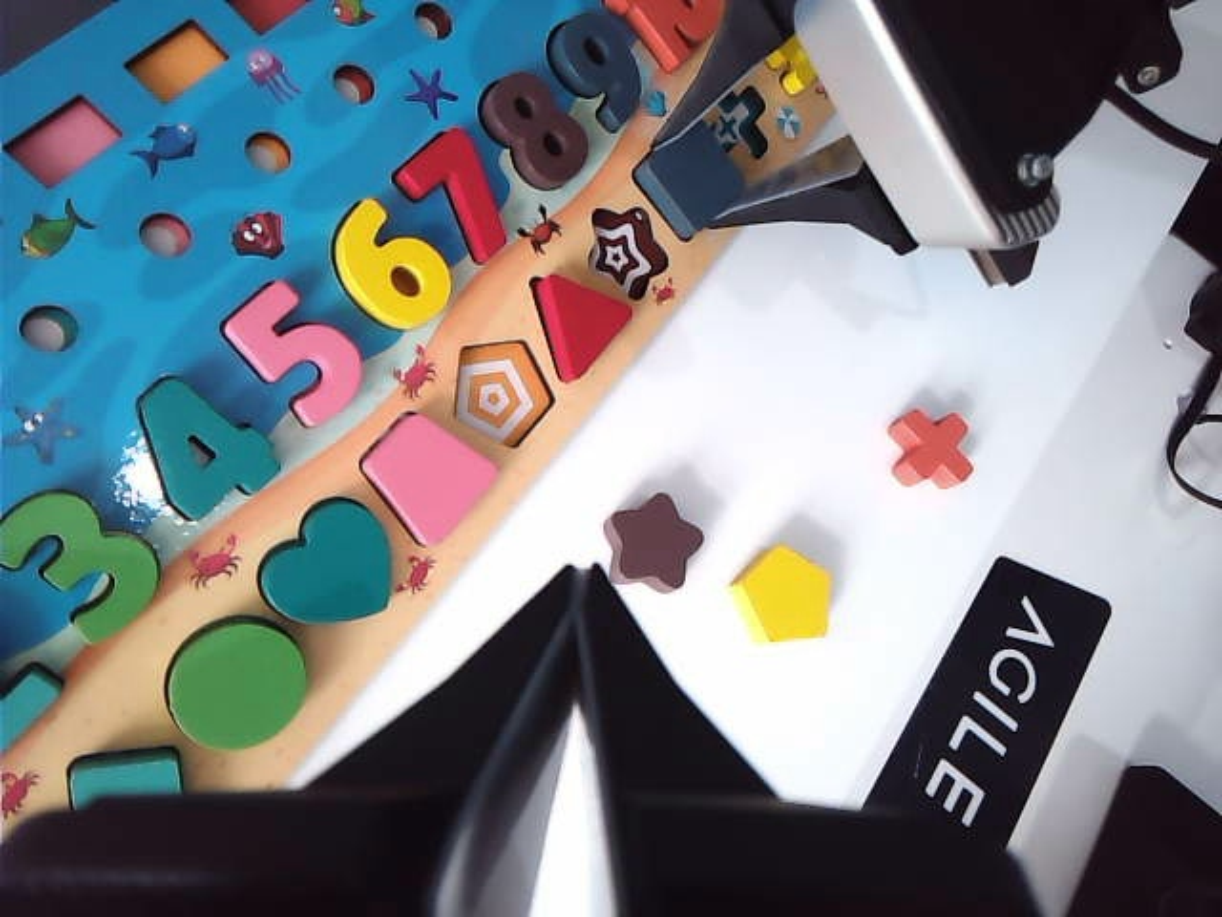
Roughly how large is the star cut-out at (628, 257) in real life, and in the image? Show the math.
Real span ≈ 3.3 cm
Edge pixels: (628, 209), (628, 298)
Span in pixels = 298 − 209 = 89 px
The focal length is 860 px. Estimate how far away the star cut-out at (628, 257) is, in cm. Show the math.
Depth = focal length × real span ÷ span in pixels = 860 × 3.3 ÷ 89 = 31.9 cm
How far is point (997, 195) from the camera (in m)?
0.18
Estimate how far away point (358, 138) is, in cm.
27.0
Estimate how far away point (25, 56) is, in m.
0.23
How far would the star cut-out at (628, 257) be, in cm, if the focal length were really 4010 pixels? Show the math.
Depth = focal length × real span ÷ span in pixels = 4010 × 3.3 ÷ 89 = 148.7 cm
